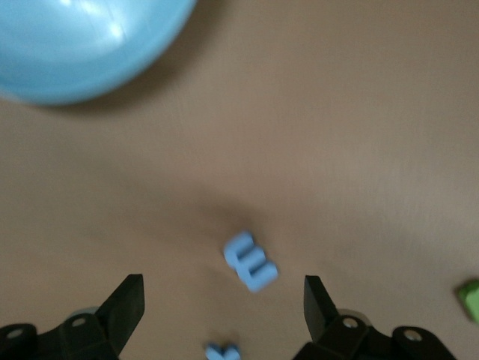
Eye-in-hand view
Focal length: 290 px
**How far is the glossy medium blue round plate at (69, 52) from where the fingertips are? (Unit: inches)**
approximately 6.7 inches

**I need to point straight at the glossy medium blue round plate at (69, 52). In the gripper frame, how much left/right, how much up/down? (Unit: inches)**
3.7 inches left; 5.5 inches up

